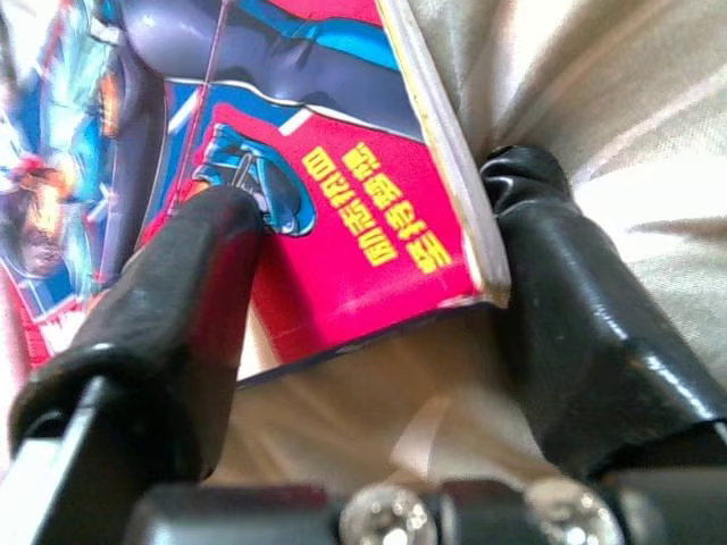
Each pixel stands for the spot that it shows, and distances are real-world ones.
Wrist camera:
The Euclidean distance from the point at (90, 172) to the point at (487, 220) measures 122 mm.
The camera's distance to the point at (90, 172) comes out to 135 mm.
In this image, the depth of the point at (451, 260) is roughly 71 mm.
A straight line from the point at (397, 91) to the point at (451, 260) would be 33 mm long.
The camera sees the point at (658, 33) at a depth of 73 mm.
